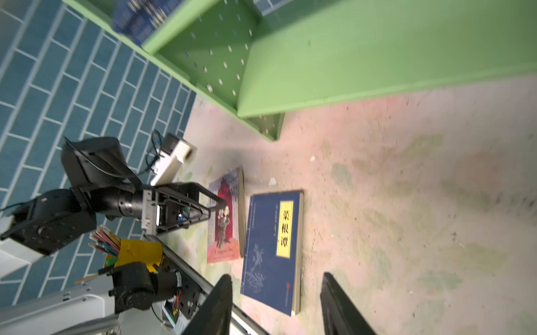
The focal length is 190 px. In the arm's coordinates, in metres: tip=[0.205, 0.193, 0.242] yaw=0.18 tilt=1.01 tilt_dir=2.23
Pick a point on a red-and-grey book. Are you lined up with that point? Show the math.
Red-and-grey book: at (225, 220)
Going straight down, the gripper lands at: (369, 265)
Error right in the picture ≈ -0.300 m
Error up in the picture ≈ 0.088 m
Picture right, in the arm's axes = (cos(yaw), sin(yaw)) = (cos(0.18), sin(0.18)) = (0.984, 0.179)
Picture up, in the arm's axes = (-sin(yaw), cos(yaw)) = (-0.179, 0.984)
Move = error right × picture right + error up × picture up = -0.300 × (0.984, 0.179) + 0.088 × (-0.179, 0.984) = (-0.311, 0.033) m
Goal = tip + move = (0.205, 0.193) + (-0.311, 0.033) = (-0.106, 0.226) m
Distance to move = √((-0.311)² + 0.033²) = 0.313 m
Lined up (within 0.02 m)? 0.313 ≥ 0.02, so no
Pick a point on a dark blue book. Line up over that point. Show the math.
Dark blue book: at (273, 249)
Going straight down, the gripper lands at: (369, 265)
Error right in the picture ≈ -0.160 m
Error up in the picture ≈ 0.023 m
Picture right, in the arm's axes = (cos(yaw), sin(yaw)) = (cos(0.18), sin(0.18)) = (0.984, 0.179)
Picture up, in the arm's axes = (-sin(yaw), cos(yaw)) = (-0.179, 0.984)
Move = error right × picture right + error up × picture up = -0.160 × (0.984, 0.179) + 0.023 × (-0.179, 0.984) = (-0.162, -0.006) m
Goal = tip + move = (0.205, 0.193) + (-0.162, -0.006) = (0.043, 0.187) m
Distance to move = √((-0.162)² + (-0.006)²) = 0.162 m
Lined up before the move (within 0.02 m)? 0.162 ≥ 0.02, so no
